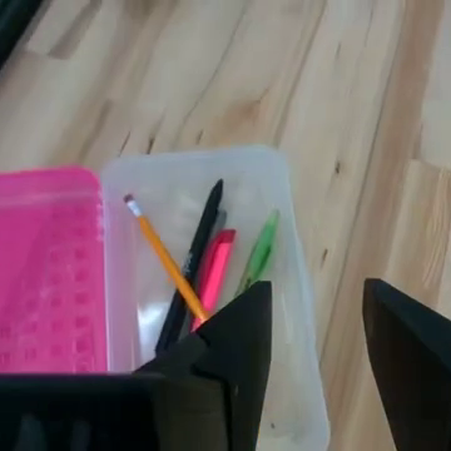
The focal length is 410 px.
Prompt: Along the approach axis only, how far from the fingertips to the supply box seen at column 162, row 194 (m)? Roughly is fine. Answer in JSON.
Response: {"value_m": 0.21}

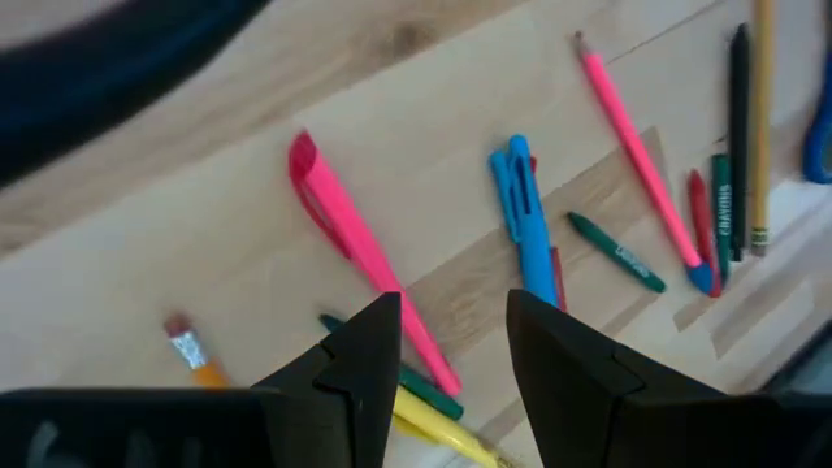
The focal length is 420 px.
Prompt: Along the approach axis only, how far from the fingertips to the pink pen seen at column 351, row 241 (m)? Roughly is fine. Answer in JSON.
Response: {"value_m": 0.06}

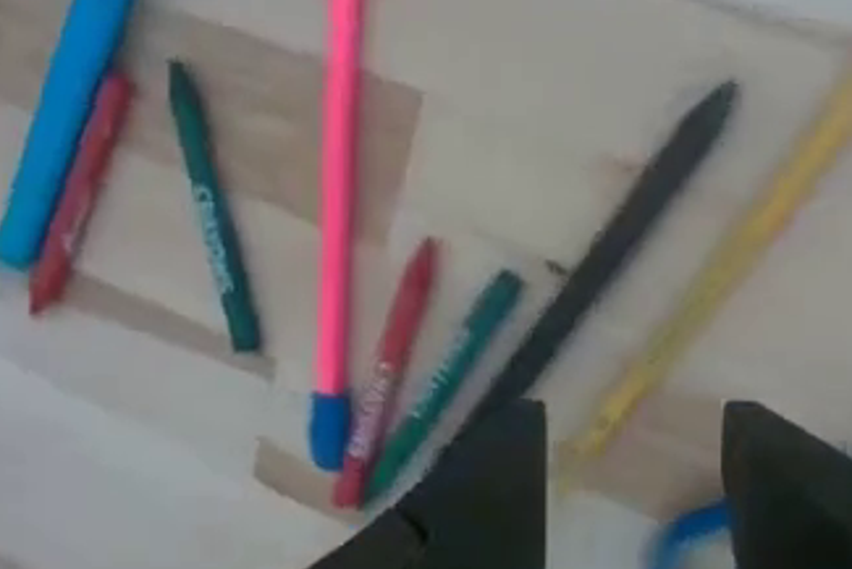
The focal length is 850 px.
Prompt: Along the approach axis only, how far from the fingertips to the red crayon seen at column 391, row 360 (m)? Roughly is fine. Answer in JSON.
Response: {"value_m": 0.13}

